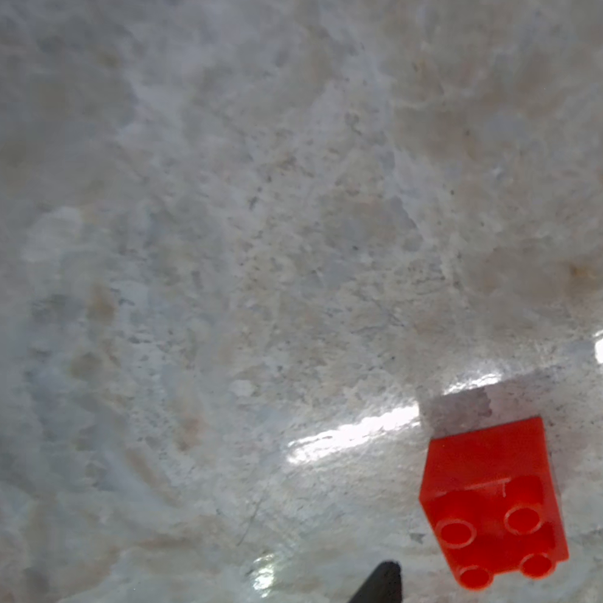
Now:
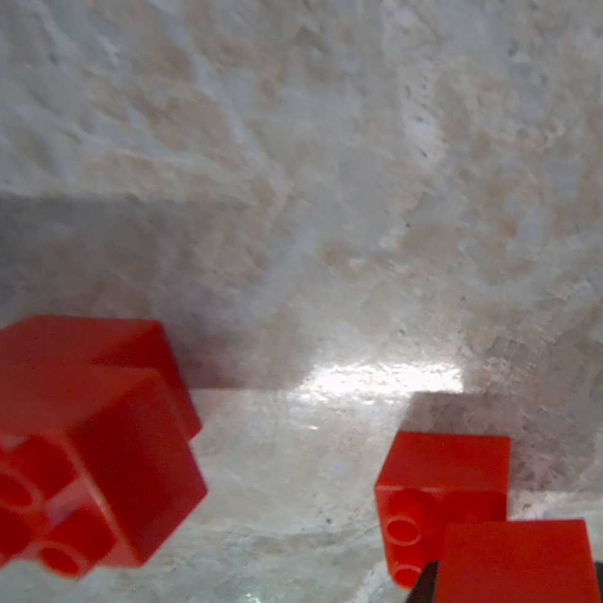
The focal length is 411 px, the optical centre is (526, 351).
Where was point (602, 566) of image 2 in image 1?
on the gripper
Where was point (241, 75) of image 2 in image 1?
out of view
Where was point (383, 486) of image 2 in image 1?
moved
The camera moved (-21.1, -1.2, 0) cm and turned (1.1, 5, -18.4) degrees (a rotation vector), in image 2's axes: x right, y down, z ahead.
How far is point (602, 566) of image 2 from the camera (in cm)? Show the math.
Same point in image 1: it moves with the camera, so can't triangulate
Estimated depth: about 8.9 cm
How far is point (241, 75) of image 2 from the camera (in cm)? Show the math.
Same point in image 1: out of view, so can't triangulate
Estimated depth: about 7.8 cm
